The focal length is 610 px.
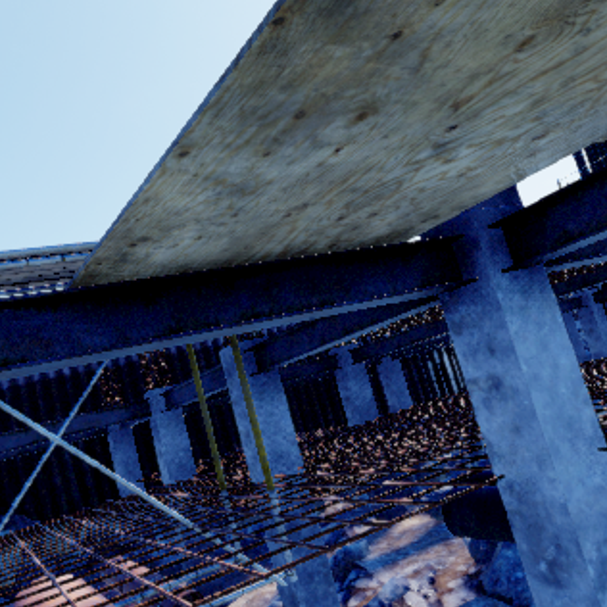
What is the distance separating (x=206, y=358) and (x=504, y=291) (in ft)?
67.4

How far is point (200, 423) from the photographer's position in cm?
2347

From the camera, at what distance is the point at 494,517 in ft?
25.8

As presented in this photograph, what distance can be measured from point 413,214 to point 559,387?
1.94 metres

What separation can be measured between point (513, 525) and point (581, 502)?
604mm

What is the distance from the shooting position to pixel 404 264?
4666 mm

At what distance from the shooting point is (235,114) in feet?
6.30

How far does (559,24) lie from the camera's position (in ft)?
6.34

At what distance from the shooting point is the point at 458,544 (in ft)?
37.9

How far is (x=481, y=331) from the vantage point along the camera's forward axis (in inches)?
190

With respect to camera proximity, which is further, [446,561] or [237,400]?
[446,561]

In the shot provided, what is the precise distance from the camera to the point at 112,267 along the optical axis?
3.17m

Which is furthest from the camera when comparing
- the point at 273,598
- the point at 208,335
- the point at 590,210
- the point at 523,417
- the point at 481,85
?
the point at 273,598

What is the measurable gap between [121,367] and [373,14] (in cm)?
2233

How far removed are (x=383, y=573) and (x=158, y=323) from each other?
9092mm

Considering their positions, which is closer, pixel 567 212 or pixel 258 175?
pixel 258 175

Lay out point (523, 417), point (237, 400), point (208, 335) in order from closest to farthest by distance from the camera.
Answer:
1. point (208, 335)
2. point (523, 417)
3. point (237, 400)

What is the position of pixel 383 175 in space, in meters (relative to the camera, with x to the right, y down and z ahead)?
(0.37, -0.60, 2.90)

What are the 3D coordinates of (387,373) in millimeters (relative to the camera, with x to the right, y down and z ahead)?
(3018, 2540, 22531)

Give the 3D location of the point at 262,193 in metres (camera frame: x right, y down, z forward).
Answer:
(-0.18, -0.49, 2.68)

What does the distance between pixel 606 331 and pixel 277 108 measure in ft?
70.3

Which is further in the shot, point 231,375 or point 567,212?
point 231,375

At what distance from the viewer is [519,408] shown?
4.63m
